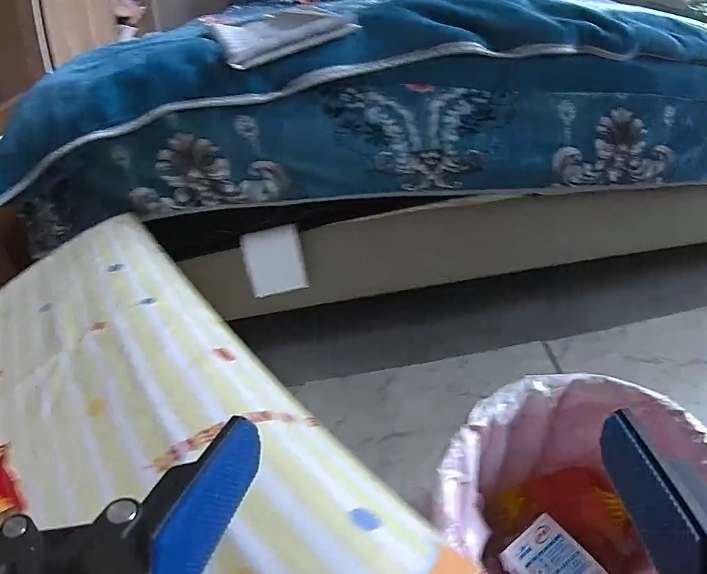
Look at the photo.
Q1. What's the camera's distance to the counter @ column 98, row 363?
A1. It's roughly 26.6 centimetres from the lens.

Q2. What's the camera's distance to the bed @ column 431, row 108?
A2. It's roughly 49.2 centimetres from the lens.

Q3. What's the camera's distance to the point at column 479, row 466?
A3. It's roughly 37.3 centimetres from the lens.

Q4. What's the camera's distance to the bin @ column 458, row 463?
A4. It's roughly 33.0 centimetres from the lens.

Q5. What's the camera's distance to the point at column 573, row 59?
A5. It's roughly 44.9 centimetres from the lens.

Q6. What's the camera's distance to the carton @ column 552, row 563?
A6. It's roughly 32.0 centimetres from the lens.

